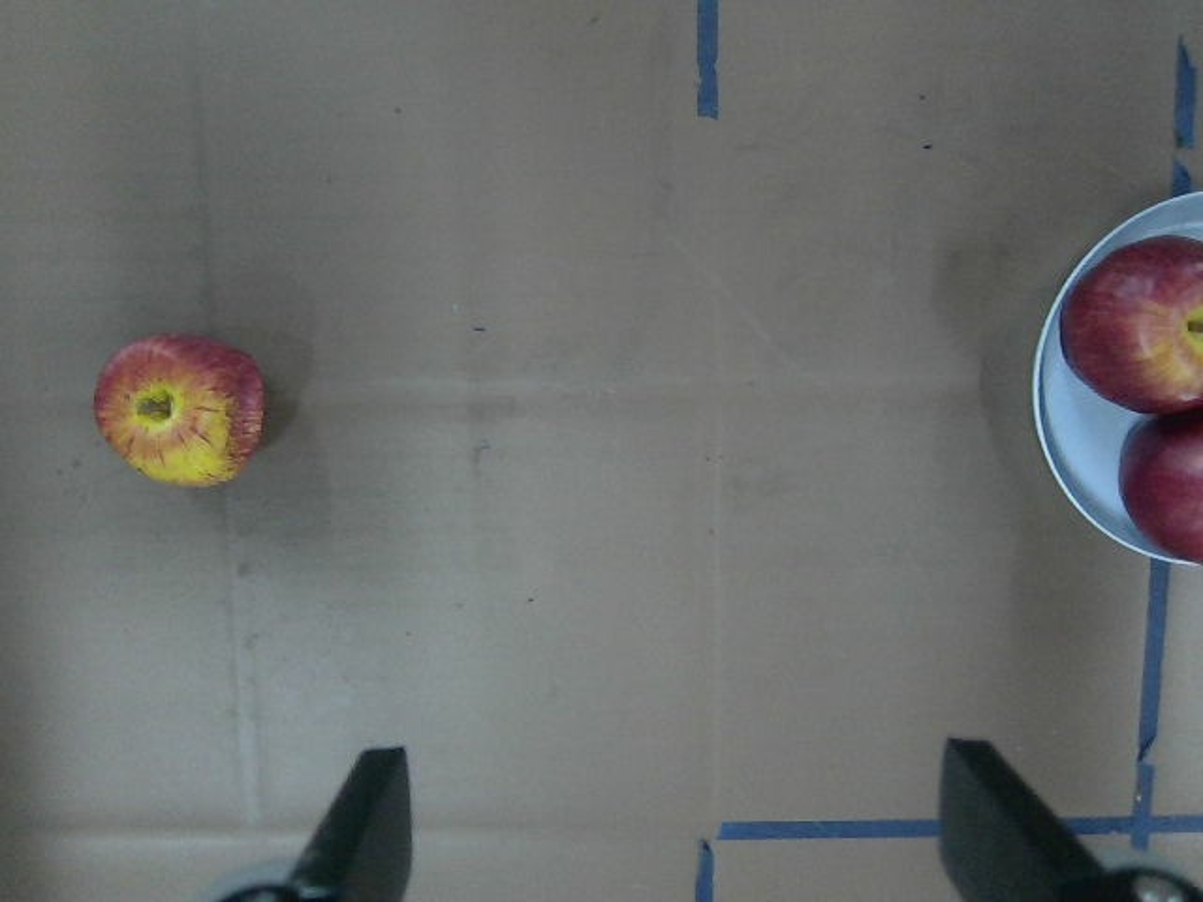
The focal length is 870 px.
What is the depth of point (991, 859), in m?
0.126
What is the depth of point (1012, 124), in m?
0.423
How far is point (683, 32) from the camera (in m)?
0.418
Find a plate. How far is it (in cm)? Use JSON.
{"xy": [1083, 431], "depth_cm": 43.5}
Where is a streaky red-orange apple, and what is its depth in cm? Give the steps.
Pixel: (177, 404)
Opposite edges: (179, 335), (179, 483)
Apparent span = 483 - 335 = 148 px
True span ≈ 6.5 cm
Distance from the camera = focal length · true span / apparent span = 870 · 6.5 / 148 = 38.2 cm
